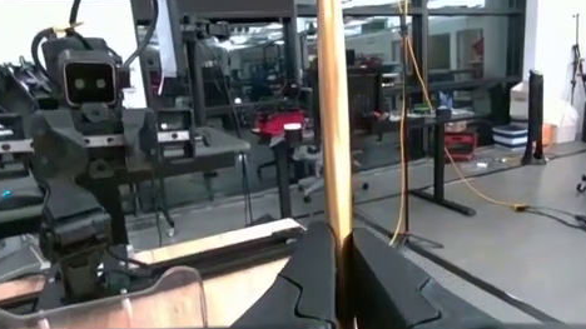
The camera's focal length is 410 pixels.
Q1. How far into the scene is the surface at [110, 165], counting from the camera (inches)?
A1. Estimated at 16.2 inches.

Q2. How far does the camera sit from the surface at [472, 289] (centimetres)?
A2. About 209.9 centimetres from the camera.

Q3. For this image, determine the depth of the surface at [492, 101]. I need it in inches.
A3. About 200.5 inches.

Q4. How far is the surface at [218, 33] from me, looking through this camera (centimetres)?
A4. Looks like 138.5 centimetres.

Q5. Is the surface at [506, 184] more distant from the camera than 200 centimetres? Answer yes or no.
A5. yes

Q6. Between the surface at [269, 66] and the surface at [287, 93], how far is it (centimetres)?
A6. Somewhere around 67.2 centimetres.

